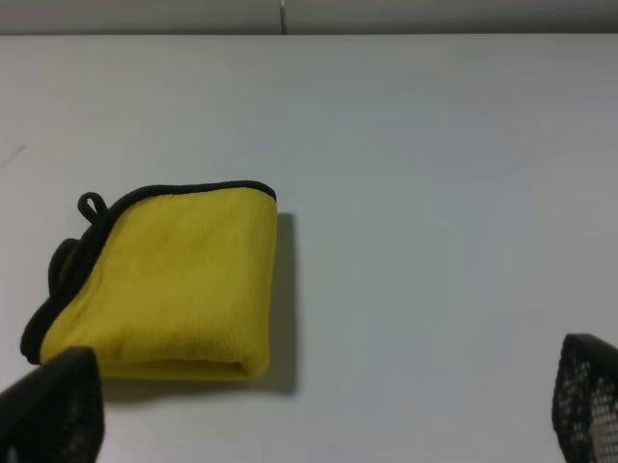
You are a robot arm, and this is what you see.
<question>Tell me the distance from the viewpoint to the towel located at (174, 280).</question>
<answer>39.5 centimetres</answer>
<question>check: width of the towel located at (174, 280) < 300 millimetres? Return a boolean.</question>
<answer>True</answer>
